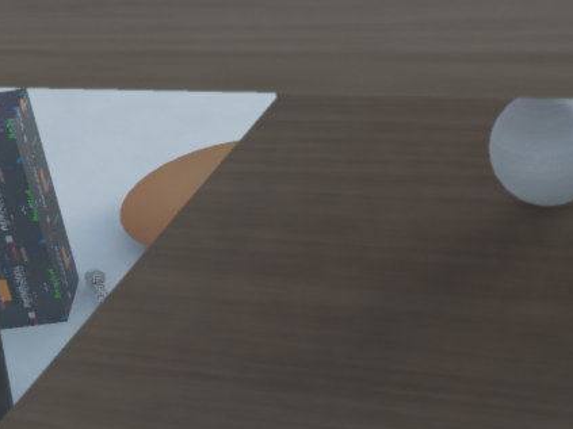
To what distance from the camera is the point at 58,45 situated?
34.8 cm

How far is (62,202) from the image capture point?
1513 millimetres

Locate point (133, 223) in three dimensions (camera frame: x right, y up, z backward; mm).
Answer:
(-146, -9, -1404)

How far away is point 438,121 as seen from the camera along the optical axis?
588mm

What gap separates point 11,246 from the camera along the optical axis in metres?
1.271

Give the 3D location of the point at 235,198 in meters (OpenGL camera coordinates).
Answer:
(-0.019, 0.006, -0.560)

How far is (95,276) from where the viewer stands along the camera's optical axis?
52.81 inches

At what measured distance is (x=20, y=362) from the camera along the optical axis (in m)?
1.264

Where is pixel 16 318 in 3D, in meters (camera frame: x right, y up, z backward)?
(-0.240, -0.093, -1.307)

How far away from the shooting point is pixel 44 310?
4.273ft

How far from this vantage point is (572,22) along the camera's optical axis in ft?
1.016

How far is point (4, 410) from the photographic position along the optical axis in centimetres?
116.2
